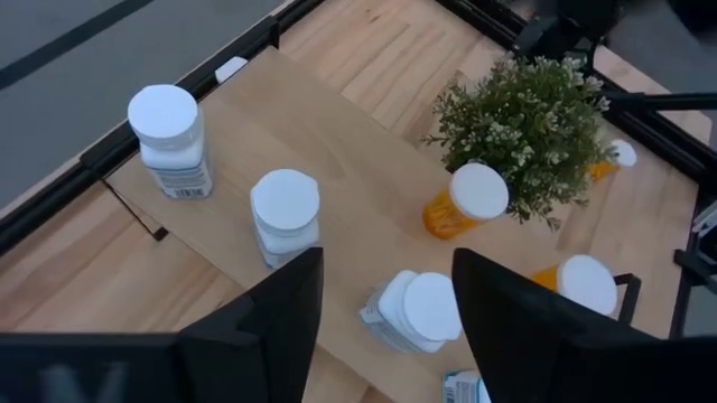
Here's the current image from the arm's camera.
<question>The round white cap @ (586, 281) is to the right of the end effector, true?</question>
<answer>Yes.</answer>
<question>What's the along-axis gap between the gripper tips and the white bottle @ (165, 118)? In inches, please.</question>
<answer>5.0 in.</answer>
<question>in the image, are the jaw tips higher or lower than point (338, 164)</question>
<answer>Lower.</answer>
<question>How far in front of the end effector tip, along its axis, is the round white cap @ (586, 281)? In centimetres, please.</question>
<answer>13.4 cm.</answer>
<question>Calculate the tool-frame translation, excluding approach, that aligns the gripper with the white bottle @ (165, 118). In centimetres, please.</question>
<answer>Left: 12.9 cm, then up: 3.0 cm.</answer>
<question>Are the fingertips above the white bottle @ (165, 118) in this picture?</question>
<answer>No.</answer>
